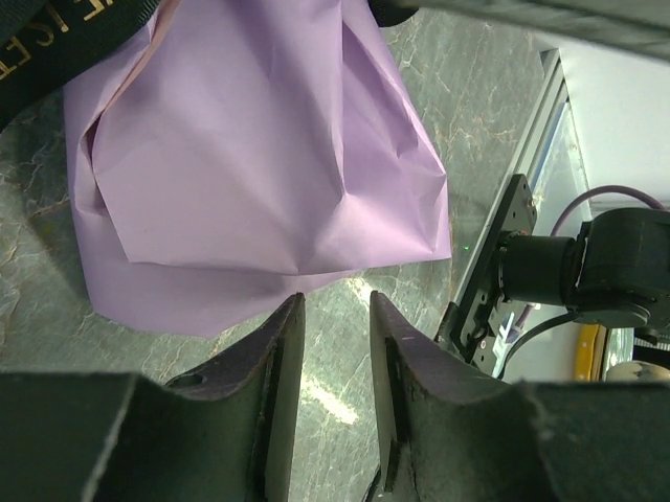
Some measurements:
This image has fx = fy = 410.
(1) Let me know the depth of pixel (120,290). In cm, please. Tell me briefly.
Solution: Around 13.4 centimeters.
(2) Tell me by how much pixel (310,466) is farther from the camera than pixel (253,400). In cm, please. Tell me briefly.
Solution: By about 16.7 centimeters.
(3) Give an estimate of the distance between pixel (422,54) and pixel (452,104). In cm, please. Tell me briefly.
Solution: Straight line: 5.2 centimeters.
(4) Give me the depth of pixel (1,298). In cm, please. Tell me briefly.
Solution: It's roughly 12.8 centimeters from the lens.
(5) the depth at pixel (422,54) in cm? Tell me briefly.
Solution: 29.1 centimeters.
